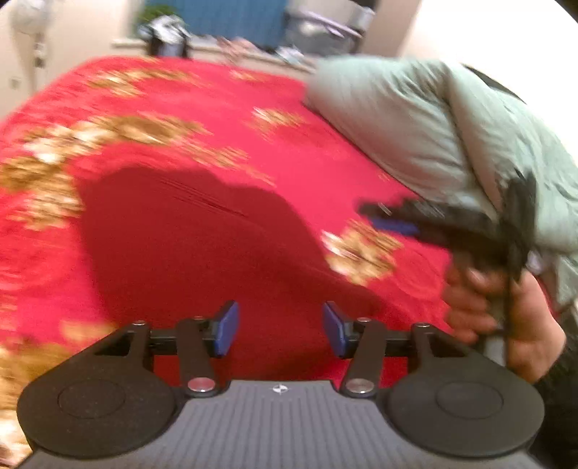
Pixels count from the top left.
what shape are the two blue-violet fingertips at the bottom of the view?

tapered, roughly triangular

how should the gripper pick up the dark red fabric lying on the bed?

pinch a raised fold and lift gently

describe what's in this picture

A wrist-view shot of a black gripper with blue-violet fingertips over a dark red cloth on a red and gold floral bedspread, with a hand holding a black device on the right and a pale grey-green bundle of fabric behind it.

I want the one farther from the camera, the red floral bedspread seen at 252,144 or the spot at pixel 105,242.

red floral bedspread seen at 252,144

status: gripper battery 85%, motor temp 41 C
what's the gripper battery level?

85%

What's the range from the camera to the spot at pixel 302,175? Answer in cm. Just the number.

57.4

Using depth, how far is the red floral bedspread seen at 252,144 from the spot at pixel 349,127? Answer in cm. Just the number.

43.5

